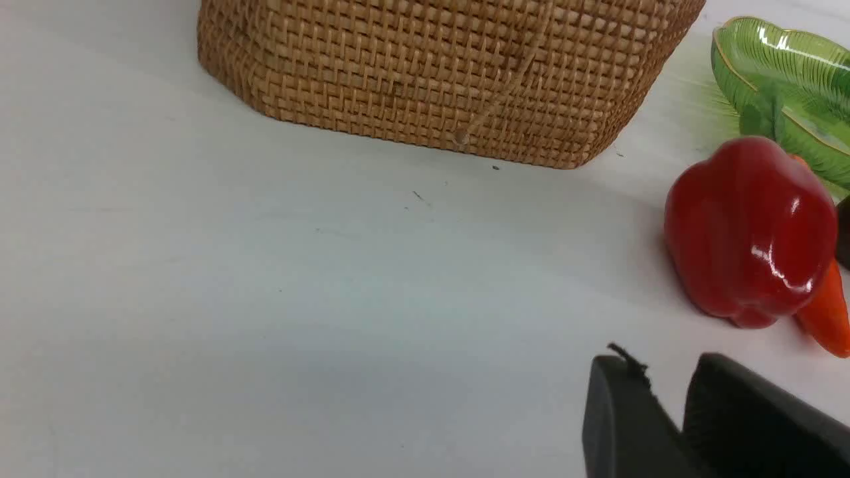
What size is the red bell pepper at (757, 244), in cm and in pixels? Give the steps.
True span: about 9.0 cm
Edge pixels: (699, 162), (802, 307)
Span in pixels = sqrt((802 - 699)^2 + (307 - 162)^2) = 178 px
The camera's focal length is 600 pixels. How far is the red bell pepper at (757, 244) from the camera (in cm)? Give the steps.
Depth = focal length * true span / span in pixels = 600 * 9.0 / 178 = 30.3 cm
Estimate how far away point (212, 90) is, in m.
0.32
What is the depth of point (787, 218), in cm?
28.7
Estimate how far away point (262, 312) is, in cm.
23.3
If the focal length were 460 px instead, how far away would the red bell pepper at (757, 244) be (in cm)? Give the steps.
Depth = focal length * true span / span in pixels = 460 * 9.0 / 178 = 23.3 cm
